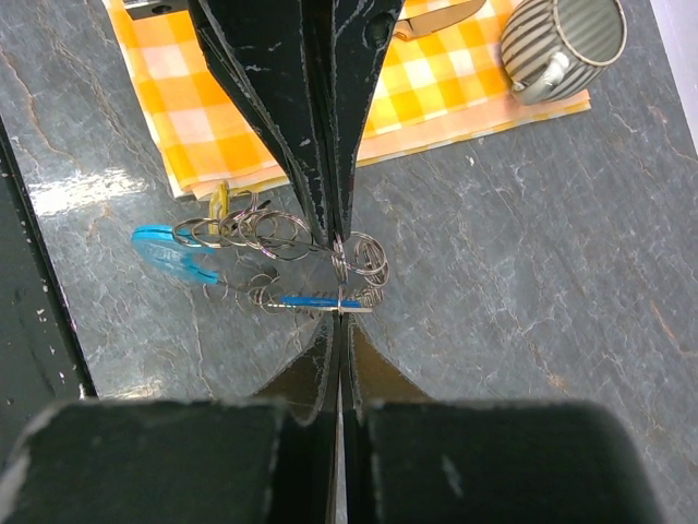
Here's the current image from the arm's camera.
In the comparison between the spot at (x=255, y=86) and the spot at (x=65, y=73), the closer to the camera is the spot at (x=255, y=86).
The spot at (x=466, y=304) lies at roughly 38.6 cm from the camera.
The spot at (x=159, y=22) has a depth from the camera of 30.4 cm.
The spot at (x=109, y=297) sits 28.3 cm from the camera.
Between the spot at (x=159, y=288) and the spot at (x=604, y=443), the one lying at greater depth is the spot at (x=159, y=288).
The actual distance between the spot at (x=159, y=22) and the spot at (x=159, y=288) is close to 19.2 cm.
